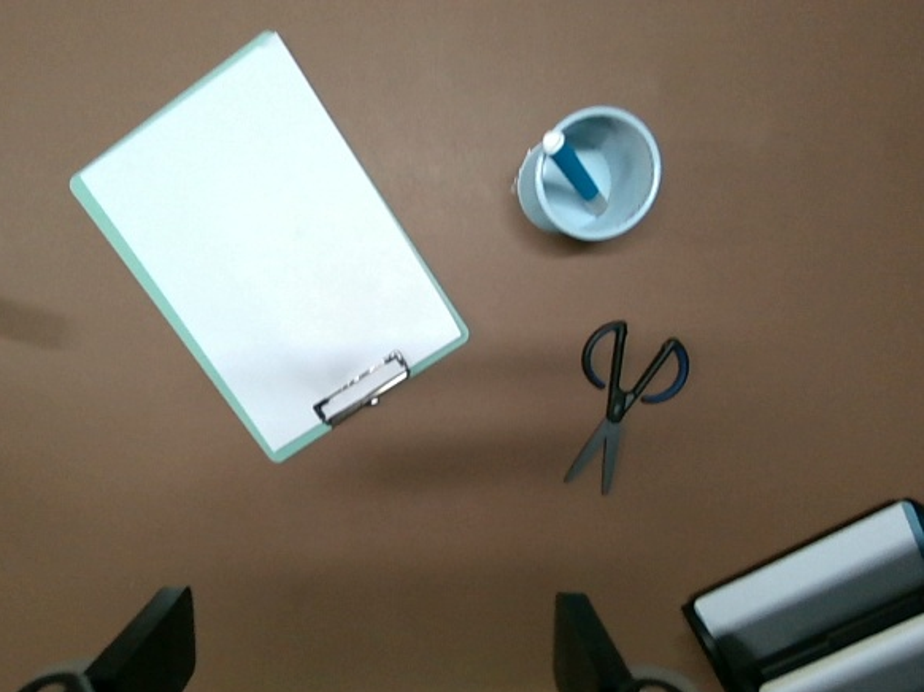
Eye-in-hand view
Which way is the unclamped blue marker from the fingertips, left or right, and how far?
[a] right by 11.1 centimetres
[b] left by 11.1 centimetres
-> a
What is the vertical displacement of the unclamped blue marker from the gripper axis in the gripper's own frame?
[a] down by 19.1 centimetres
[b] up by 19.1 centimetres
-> b
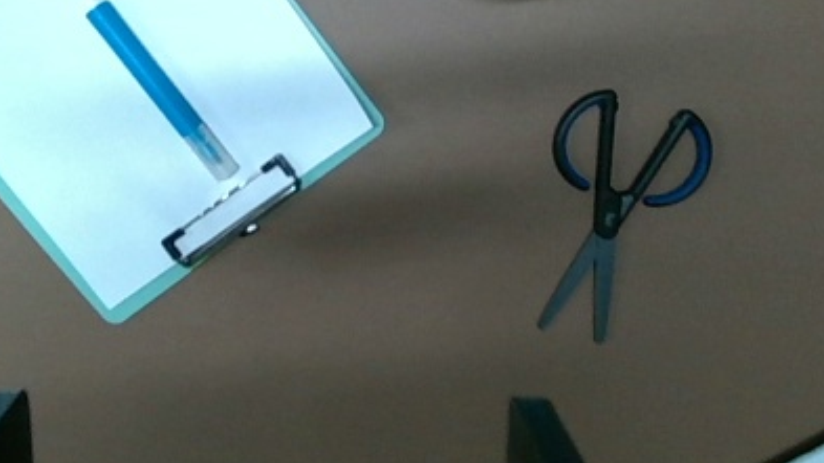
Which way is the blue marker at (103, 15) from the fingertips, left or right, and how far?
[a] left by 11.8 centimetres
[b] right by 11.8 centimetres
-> a
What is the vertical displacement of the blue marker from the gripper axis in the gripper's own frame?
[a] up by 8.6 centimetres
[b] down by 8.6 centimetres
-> a
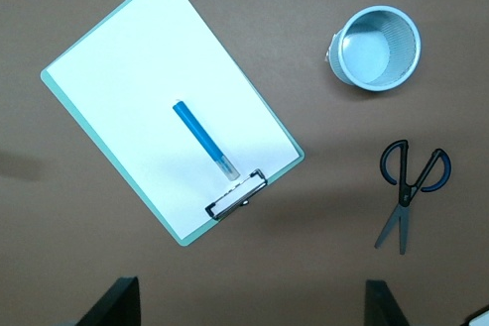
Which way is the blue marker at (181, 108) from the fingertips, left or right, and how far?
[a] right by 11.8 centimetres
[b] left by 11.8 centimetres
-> b
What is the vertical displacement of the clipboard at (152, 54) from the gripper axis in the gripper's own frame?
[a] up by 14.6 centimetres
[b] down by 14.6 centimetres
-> a
